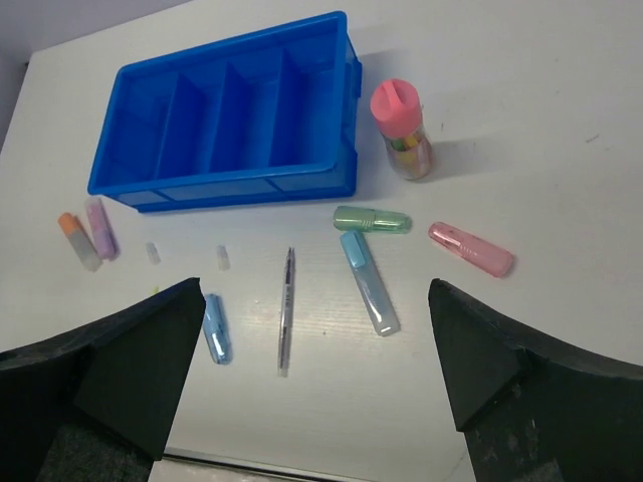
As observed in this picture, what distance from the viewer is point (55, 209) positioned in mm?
649

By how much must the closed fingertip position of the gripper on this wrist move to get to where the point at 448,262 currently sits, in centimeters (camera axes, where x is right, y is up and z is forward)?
(12.6, -0.6, 25.2)

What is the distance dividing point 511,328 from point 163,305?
94mm

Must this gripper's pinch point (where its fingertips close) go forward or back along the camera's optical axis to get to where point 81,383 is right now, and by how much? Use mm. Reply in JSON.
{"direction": "back", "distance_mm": 71}

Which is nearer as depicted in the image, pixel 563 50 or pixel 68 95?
pixel 563 50

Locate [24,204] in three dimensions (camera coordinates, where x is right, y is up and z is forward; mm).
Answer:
(-536, 59, 683)

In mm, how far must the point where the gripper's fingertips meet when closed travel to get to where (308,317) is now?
299

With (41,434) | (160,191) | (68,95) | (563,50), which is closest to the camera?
(41,434)

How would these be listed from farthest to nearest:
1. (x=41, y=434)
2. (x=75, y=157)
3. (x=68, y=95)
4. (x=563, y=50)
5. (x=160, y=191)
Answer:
(x=68, y=95) → (x=75, y=157) → (x=160, y=191) → (x=563, y=50) → (x=41, y=434)

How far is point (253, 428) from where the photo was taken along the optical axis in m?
0.428

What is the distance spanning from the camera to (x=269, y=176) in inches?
16.24

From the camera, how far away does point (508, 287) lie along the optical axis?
375 mm

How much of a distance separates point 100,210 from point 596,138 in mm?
653

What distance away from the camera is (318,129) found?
49.9 centimetres

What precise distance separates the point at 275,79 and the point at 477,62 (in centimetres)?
26.4

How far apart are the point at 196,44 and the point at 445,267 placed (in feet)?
1.755

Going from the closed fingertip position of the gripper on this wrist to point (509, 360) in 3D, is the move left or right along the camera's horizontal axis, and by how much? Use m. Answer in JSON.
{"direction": "right", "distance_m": 0.043}

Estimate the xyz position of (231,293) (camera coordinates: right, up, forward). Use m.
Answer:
(-0.121, -0.068, 0.484)

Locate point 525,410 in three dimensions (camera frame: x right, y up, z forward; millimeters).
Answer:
(38, -33, 75)

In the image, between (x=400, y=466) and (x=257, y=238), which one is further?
(x=257, y=238)

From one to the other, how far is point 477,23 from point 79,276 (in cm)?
64.6

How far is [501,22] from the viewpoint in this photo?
0.453 meters

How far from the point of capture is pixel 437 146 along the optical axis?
17.33 inches

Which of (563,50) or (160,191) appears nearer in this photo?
(563,50)

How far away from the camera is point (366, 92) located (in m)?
0.493

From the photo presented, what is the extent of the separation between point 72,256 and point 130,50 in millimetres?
376

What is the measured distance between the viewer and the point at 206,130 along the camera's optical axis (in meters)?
0.570
